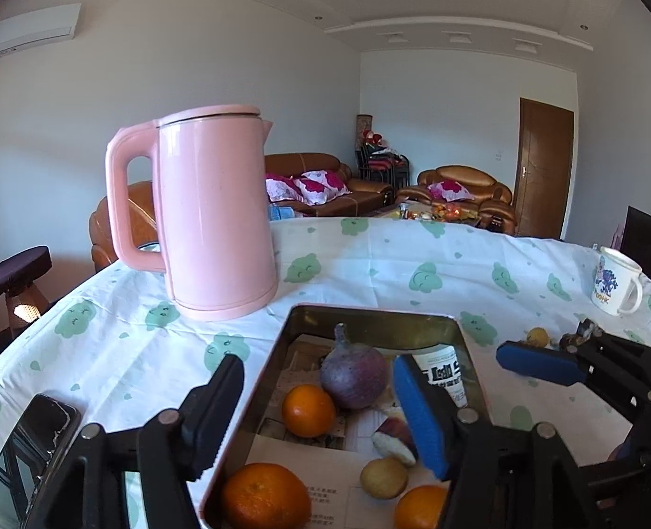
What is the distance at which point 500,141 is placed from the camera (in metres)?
3.304

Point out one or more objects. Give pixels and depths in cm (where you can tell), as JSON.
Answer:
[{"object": "pink rectangular tin", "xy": [375, 315], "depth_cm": 24.3}, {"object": "tall pink kettle", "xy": [213, 214], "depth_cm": 27.1}, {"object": "small yellow fruit", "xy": [537, 338], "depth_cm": 24.3}, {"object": "phone", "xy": [28, 458]}, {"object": "white mug", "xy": [616, 282]}, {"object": "purple round fruit", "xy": [354, 376], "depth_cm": 17.5}]

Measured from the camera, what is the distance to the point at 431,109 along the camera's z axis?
12.080 ft

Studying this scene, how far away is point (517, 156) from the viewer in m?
3.239

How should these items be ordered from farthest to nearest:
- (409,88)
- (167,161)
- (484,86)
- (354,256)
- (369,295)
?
(409,88) > (484,86) > (354,256) > (369,295) > (167,161)

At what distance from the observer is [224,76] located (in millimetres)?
2272

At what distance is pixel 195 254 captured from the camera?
0.278 metres

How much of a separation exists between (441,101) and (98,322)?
4.629 metres

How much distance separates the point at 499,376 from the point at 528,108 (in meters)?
4.520

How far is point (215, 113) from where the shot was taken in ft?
0.757

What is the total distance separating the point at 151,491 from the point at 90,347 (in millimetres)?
288

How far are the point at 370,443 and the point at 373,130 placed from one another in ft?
15.817

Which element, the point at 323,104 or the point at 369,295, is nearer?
the point at 369,295

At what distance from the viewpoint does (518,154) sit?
3.224 m

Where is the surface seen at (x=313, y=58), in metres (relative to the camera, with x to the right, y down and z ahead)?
(-0.137, -2.805, 3.153)

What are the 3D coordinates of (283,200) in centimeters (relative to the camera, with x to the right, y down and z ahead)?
(-33.3, -51.8, 227.6)

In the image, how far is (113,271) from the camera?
0.340 metres

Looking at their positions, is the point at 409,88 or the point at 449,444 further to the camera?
the point at 409,88
